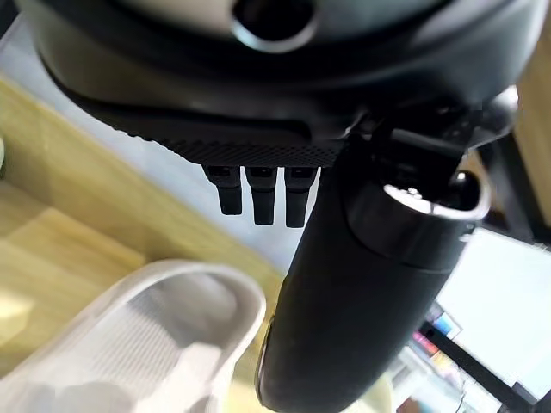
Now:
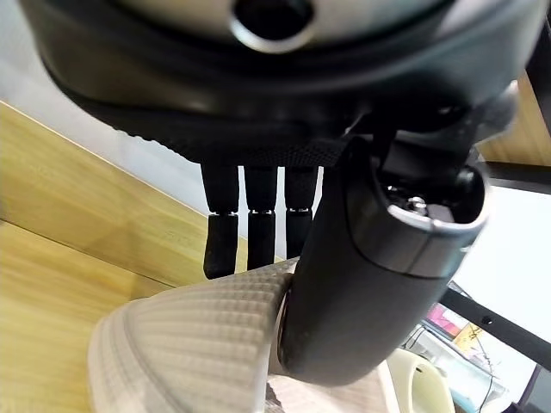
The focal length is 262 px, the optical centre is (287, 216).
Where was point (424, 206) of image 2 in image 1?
on the gripper
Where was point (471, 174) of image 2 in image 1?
on the gripper
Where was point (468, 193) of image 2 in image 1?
on the gripper
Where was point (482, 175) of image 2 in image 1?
on the gripper
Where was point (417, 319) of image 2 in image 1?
on the gripper
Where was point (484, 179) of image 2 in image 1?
on the gripper
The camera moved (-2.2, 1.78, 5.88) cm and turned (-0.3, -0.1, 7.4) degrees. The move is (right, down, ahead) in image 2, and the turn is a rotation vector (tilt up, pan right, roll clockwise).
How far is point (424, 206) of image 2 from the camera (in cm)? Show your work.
Same point in image 1: it moves with the camera, so can't triangulate
Depth by eye: about 5.3 cm
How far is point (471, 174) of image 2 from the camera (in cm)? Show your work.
Same point in image 1: it moves with the camera, so can't triangulate
Depth by eye: about 5.5 cm
